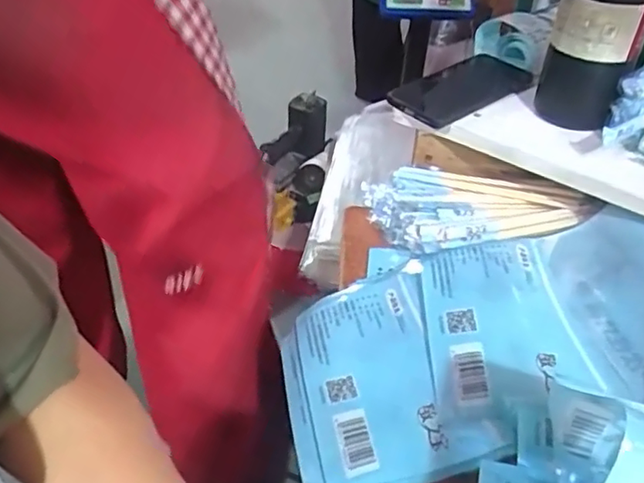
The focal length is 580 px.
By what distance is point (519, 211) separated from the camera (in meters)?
0.592

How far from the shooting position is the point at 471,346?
47.2cm

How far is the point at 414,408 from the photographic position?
0.455m

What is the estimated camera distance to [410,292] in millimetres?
553

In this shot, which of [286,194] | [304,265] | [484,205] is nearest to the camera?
[484,205]

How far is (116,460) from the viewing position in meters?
0.287

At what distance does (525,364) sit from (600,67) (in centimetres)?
30.0

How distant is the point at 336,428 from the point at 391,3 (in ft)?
4.011

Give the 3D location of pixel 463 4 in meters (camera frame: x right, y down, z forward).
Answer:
(0.335, -0.561, 1.364)

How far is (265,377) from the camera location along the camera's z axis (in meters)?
0.762

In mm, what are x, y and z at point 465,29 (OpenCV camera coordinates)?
(383, -567, 1545)

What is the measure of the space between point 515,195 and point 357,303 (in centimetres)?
20.7

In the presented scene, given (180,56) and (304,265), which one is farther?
(304,265)

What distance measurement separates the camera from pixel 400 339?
0.513 meters

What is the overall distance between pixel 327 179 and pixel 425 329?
0.587 metres

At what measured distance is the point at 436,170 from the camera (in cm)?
63.0

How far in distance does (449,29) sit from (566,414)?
4.767 feet

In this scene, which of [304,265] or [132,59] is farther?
[304,265]

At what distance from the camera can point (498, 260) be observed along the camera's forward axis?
531 mm

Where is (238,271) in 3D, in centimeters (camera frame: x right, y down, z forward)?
(-10.0, 3.5, 69.0)

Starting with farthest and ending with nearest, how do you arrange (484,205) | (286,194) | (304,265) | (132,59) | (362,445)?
1. (286,194)
2. (304,265)
3. (484,205)
4. (132,59)
5. (362,445)

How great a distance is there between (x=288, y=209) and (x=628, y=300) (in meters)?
0.814

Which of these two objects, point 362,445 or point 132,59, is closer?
point 362,445
